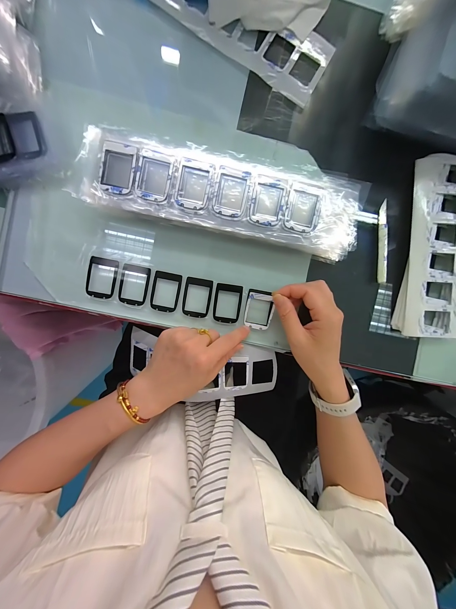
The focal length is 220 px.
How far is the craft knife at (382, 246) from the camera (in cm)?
30.0
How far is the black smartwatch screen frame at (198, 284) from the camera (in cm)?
29.5
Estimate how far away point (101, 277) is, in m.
0.284
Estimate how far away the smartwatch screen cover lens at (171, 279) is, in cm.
29.3
